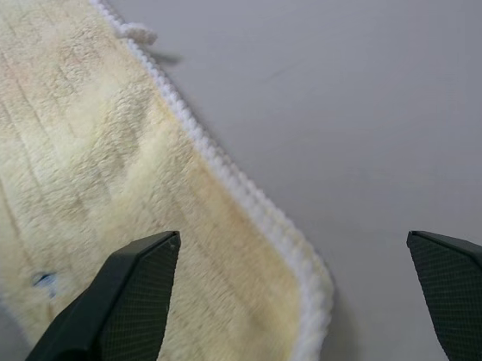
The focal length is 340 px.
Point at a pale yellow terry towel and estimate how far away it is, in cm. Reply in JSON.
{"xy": [103, 163], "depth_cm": 17.6}
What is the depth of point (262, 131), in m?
0.201
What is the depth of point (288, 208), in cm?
17.2
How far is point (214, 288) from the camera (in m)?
0.147
